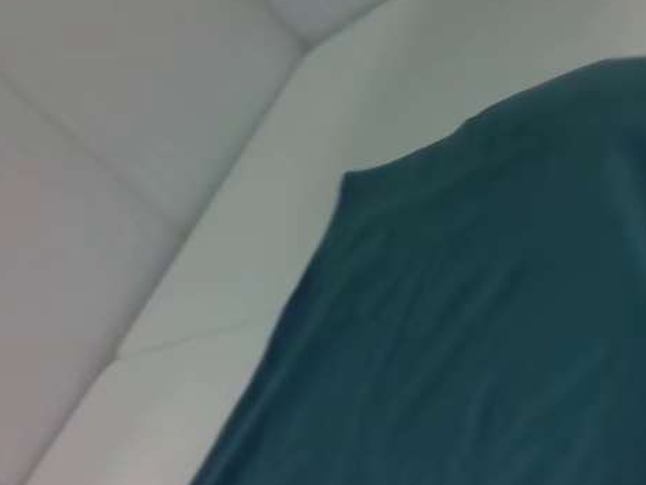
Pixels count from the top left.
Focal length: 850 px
The camera sees the surface at (x=634, y=142) at a depth of 52.1 cm.
Looking through the camera, the surface at (x=557, y=286) is about 48.6 cm away.
For the surface at (x=18, y=10) versus the surface at (x=308, y=428), closer to the camera is the surface at (x=308, y=428).
